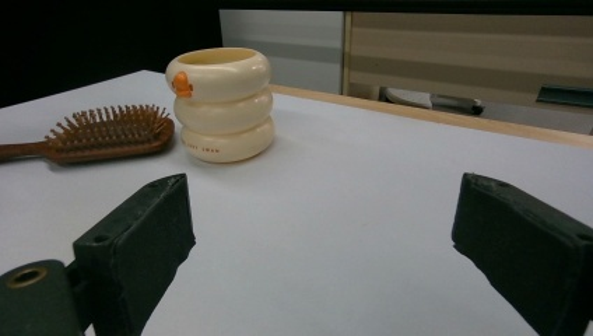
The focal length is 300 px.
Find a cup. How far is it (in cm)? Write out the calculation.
Position in the image: (221, 104)
Edges: (173, 111), (272, 100)
Apparent size = sqrt((272 - 173)**2 + (111 - 100)**2) = 100 px
Actual size ~ 9.9 cm
Depth = focal length * actual size / apparent size = 300 * 9.9 / 100 = 29.7 cm
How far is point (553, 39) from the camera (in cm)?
105.1
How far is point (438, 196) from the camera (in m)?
0.26
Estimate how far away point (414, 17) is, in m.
1.23
